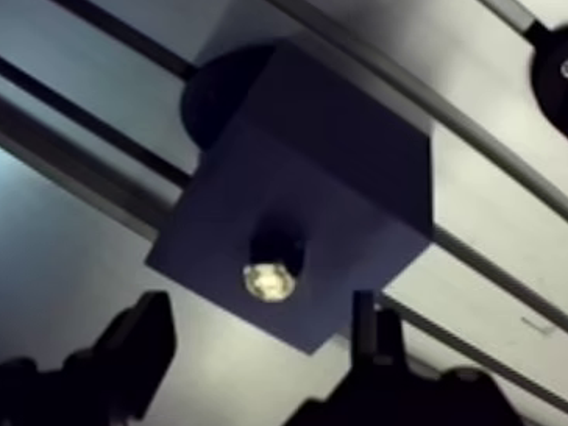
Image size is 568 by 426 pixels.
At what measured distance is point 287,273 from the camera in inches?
7.54

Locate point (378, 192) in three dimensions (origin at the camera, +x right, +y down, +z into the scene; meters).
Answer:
(0.030, -0.006, 0.188)

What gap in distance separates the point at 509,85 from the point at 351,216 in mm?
92

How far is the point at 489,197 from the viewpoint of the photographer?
25.3cm

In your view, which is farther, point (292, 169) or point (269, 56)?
point (269, 56)

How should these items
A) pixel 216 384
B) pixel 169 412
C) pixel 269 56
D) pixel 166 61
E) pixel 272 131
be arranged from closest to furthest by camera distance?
pixel 272 131, pixel 269 56, pixel 166 61, pixel 216 384, pixel 169 412

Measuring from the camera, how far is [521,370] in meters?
0.31

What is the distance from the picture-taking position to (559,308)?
281 millimetres

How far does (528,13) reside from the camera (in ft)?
0.69

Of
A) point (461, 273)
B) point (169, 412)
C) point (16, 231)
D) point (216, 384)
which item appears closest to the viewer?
point (461, 273)

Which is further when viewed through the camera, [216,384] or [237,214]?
[216,384]

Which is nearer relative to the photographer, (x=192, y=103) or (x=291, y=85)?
(x=291, y=85)

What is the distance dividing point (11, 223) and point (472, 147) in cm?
23.7

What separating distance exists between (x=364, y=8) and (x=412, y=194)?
0.244 feet

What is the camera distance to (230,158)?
0.18 meters

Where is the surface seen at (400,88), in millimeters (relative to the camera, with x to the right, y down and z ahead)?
(46, -51, 237)

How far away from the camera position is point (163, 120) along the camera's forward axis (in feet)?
0.86

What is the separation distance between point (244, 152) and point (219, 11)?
7.9 cm

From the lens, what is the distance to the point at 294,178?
18.3 centimetres

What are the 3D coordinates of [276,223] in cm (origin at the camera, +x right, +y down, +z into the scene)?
(-0.2, 0.4, 19.4)

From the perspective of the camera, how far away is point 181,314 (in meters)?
0.32

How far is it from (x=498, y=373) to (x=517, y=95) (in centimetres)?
17.5

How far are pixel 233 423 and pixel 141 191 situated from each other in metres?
0.18
